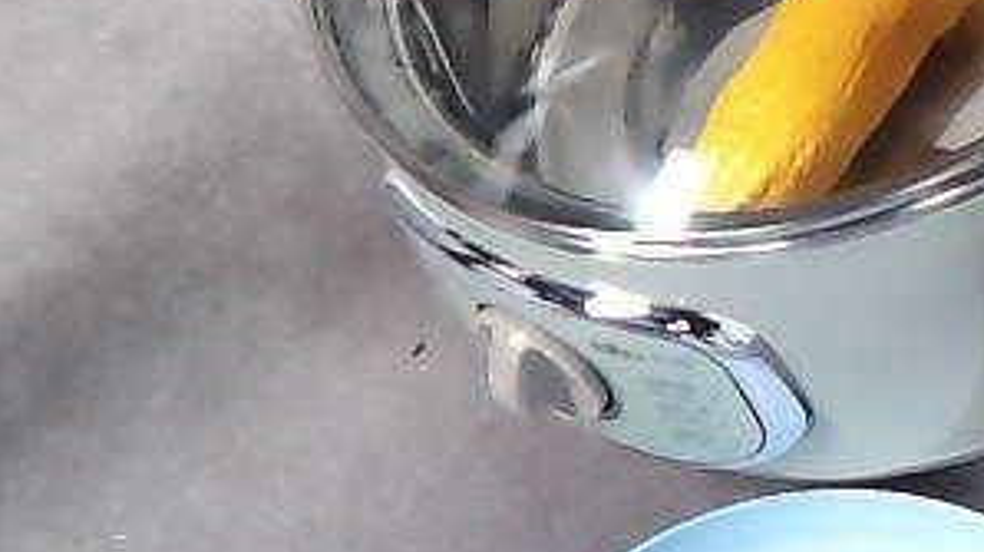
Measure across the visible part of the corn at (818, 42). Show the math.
True size ~ 4.1 cm
Opposite edges: (773, 10), (898, 101)
Size in pixels = sqrt((898 - 773)**2 + (101 - 10)**2) = 155 px
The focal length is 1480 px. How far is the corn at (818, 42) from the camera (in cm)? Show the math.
Depth = focal length * true size / size in pixels = 1480 * 4.1 / 155 = 39.1 cm
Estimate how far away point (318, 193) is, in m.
0.53
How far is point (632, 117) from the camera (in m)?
0.46
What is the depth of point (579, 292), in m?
0.33
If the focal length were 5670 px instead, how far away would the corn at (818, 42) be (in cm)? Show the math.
Depth = focal length * true size / size in pixels = 5670 * 4.1 / 155 = 150.0 cm
